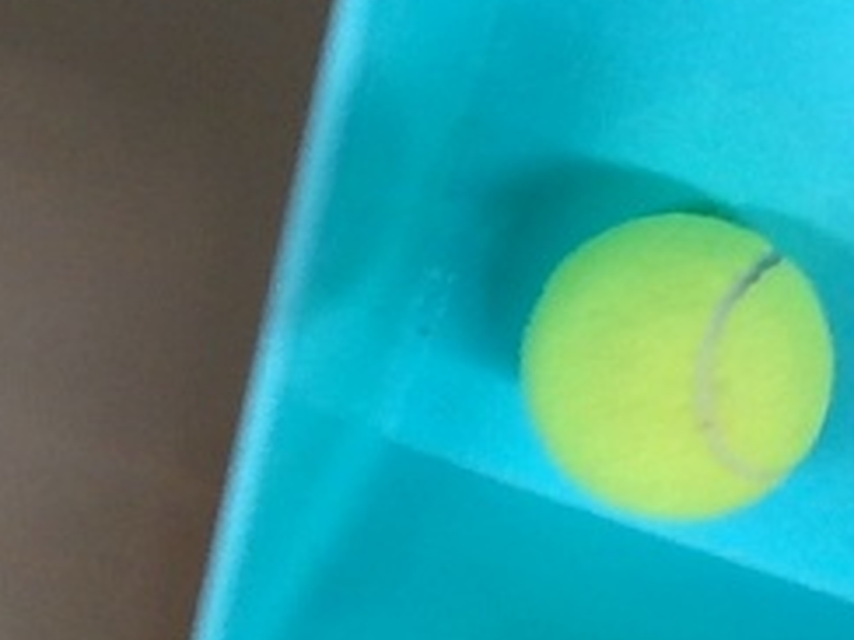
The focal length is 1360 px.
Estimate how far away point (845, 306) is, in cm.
32.5
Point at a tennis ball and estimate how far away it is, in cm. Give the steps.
Pixel: (680, 368)
Edges: (567, 257), (785, 475)
Apparent span = √((785 - 567)² + (475 - 257)²) = 308 px
Physical span ≈ 6.4 cm
Depth = focal length · physical span / apparent span = 1360 · 6.4 / 308 = 28.3 cm
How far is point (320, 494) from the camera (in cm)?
32.5
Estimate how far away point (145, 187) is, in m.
0.333
